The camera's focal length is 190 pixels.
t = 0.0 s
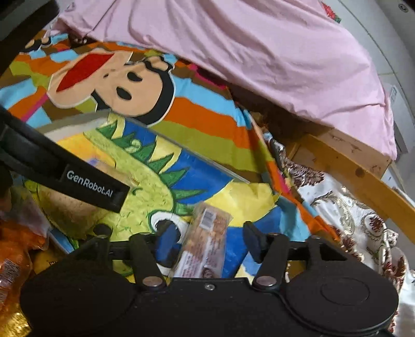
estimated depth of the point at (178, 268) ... 13.8 centimetres
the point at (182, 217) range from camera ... 23.8 centimetres
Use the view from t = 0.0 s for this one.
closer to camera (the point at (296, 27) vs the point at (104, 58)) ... the point at (104, 58)
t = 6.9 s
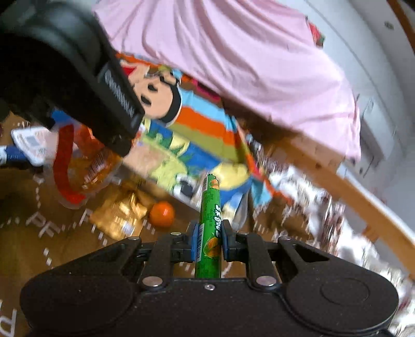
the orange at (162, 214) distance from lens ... 24.6 centimetres
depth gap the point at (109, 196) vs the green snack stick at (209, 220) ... 10.8 centimetres
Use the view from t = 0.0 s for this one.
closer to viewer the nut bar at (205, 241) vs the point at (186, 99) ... the nut bar at (205, 241)
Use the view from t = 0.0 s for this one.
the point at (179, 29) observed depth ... 54.4 centimetres
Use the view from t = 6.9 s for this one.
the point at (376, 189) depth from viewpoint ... 184.3 centimetres
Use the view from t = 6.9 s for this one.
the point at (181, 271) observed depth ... 19.8 centimetres
